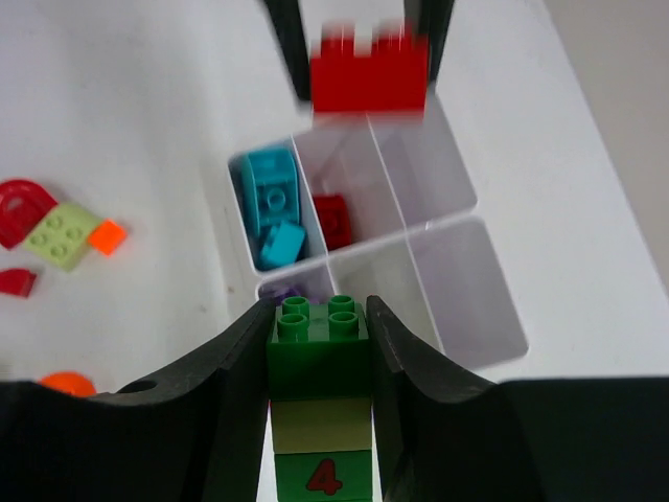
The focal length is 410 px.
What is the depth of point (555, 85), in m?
0.529
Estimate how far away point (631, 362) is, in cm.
44.1
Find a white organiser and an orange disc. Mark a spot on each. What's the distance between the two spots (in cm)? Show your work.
White organiser: at (421, 253), depth: about 33.2 cm
Orange disc: at (68, 382), depth: about 29.0 cm
Offset in the image plane: about 27.4 cm
Depth offset = 33.2 - 29.0 = 4.2 cm
Total distance = sqrt(offset in the image plane^2 + depth offset^2) = sqrt(27.4^2 + 4.2^2) = 27.7 cm
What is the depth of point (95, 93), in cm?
35.7
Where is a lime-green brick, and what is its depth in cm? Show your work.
Pixel: (59, 235)
Opposite edges: (47, 260), (79, 206)
Span in the image = sqrt((79 - 47)^2 + (260 - 206)^2) = 63 px
Real span: about 4.6 cm
Distance = focal length * real span / span in the image = 410 * 4.6 / 63 = 29.9 cm
